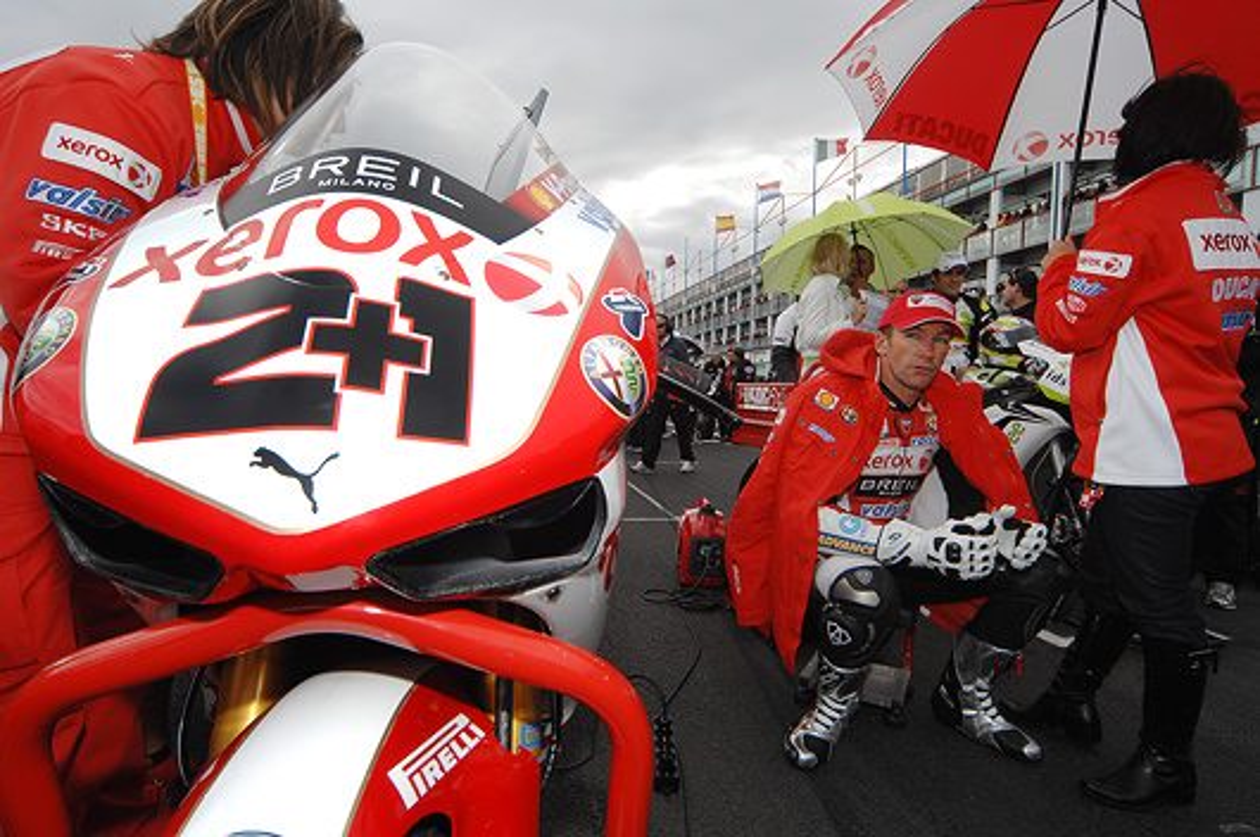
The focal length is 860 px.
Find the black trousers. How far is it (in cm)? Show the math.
Pixel: (1147, 559)
Opposite edges: (1132, 486), (1158, 638)
Size in the image = √((1158 - 1132)² + (638 - 486)²) = 154 px
Real size ≈ 34.2 cm
Depth = focal length · real size / size in the image = 860 · 34.2 / 154 = 191.0 cm
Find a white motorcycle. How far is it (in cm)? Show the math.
Pixel: (1035, 422)
Opposite edges: (1002, 317), (1075, 564)
Size in the image = √((1075 - 1002)² + (564 - 317)²) = 258 px
Real size ≈ 101.0 cm
Depth = focal length · real size / size in the image = 860 · 101.0 / 258 = 336.7 cm
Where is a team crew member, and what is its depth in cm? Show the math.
Pixel: (1154, 414)
Opposite edges: (1125, 807), (1175, 79)
Size in the image = √((1175 - 1125)² + (807 - 79)²) = 730 px
Real size ≈ 162.0 cm
Depth = focal length · real size / size in the image = 860 · 162.0 / 730 = 190.8 cm
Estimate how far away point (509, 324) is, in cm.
118.2
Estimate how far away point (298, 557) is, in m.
0.959
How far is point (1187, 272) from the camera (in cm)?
185.4
